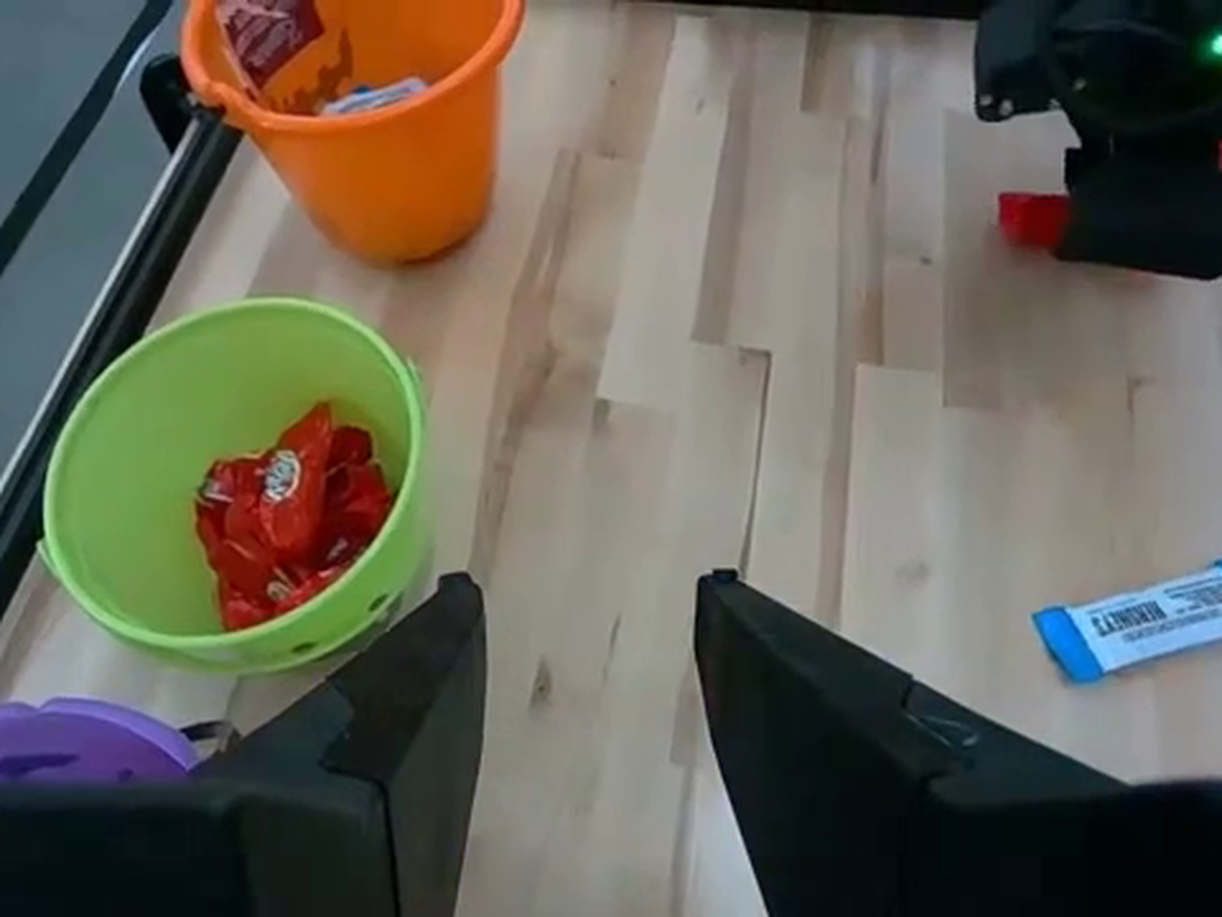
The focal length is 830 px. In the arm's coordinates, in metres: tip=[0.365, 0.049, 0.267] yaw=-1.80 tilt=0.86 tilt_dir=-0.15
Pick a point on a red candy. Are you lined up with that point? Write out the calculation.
Red candy: pixel (294, 505)
Spot straight below the gripper: (604, 822)
Offset right in the picture ≈ -0.128 m
Offset up in the picture ≈ 0.121 m
Picture right, in the arm's axes = (cos(yaw), sin(yaw)) = (cos(-1.80), sin(-1.80)) = (-0.227, -0.974)
Picture up, in the arm's axes = (-sin(yaw), cos(yaw)) = (0.974, -0.227)
Move = offset right · picture right + offset up · picture up = -0.128 · (-0.227, -0.974) + 0.121 · (0.974, -0.227) = (0.147, 0.097) m
Target = tip + move = (0.365, 0.049) + (0.147, 0.097) = (0.512, 0.146) m
Length of the move = √(0.147² + 0.097²) = 0.176 m
Lined up (within 0.02 m)? 0.176 ≥ 0.02, so no
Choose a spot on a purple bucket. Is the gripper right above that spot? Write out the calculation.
Purple bucket: pixel (72, 739)
Spot straight below the gripper: (604, 822)
Offset right in the picture ≈ -0.179 m
Offset up in the picture ≈ 0.017 m
Picture right, in the arm's axes = (cos(yaw), sin(yaw)) = (cos(-1.80), sin(-1.80)) = (-0.227, -0.974)
Picture up, in the arm's axes = (-sin(yaw), cos(yaw)) = (0.974, -0.227)
Move = offset right · picture right + offset up · picture up = -0.179 · (-0.227, -0.974) + 0.017 · (0.974, -0.227) = (0.057, 0.170) m
Target = tip + move = (0.365, 0.049) + (0.057, 0.170) = (0.422, 0.219) m
Length of the move = √(0.057² + 0.170²) = 0.179 m
Lined up (within 0.02 m)? 0.179 ≥ 0.02, so no
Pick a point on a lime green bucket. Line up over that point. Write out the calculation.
Lime green bucket: pixel (215, 383)
Spot straight below the gripper: (604, 822)
Offset right in the picture ≈ -0.164 m
Offset up in the picture ≈ 0.175 m
Picture right, in the arm's axes = (cos(yaw), sin(yaw)) = (cos(-1.80), sin(-1.80)) = (-0.227, -0.974)
Picture up, in the arm's axes = (-sin(yaw), cos(yaw)) = (0.974, -0.227)
Move = offset right · picture right + offset up · picture up = -0.164 · (-0.227, -0.974) + 0.175 · (0.974, -0.227) = (0.208, 0.120) m
Target = tip + move = (0.365, 0.049) + (0.208, 0.120) = (0.573, 0.169) m
Length of the move = √(0.208² + 0.120²) = 0.240 m
Lined up to begin with (within 0.02 m)? 0.240 ≥ 0.02, so no
